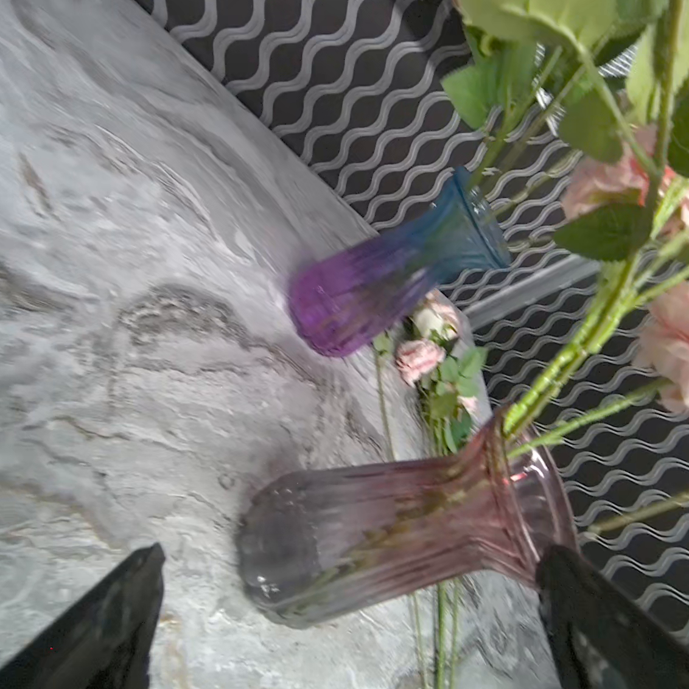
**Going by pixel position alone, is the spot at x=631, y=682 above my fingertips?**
No.

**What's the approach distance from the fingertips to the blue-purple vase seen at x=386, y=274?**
Estimated 33.3 centimetres.

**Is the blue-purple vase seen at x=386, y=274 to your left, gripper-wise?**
No.

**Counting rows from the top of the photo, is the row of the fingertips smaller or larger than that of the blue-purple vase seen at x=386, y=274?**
The row number is larger for the fingertips.

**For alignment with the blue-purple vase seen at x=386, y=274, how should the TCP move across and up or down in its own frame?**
It's 3.1 centimetres right and 4.1 centimetres down in the gripper's frame.

